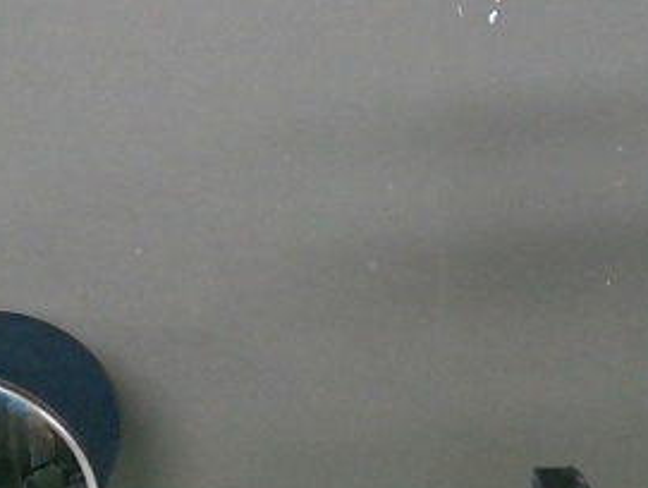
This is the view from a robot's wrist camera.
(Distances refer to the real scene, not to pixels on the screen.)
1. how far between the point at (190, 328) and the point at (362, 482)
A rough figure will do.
The distance is about 16 centimetres.
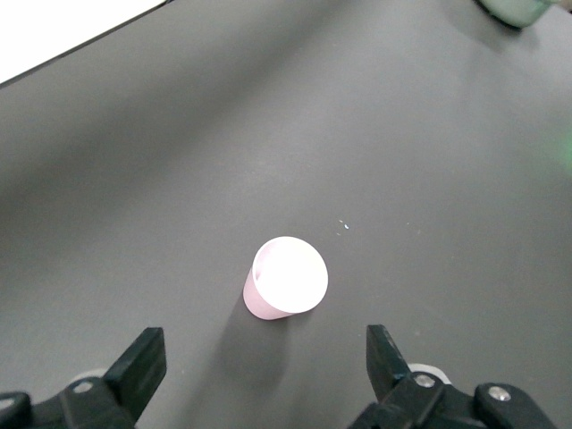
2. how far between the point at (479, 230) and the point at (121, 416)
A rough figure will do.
The distance is about 62 centimetres.
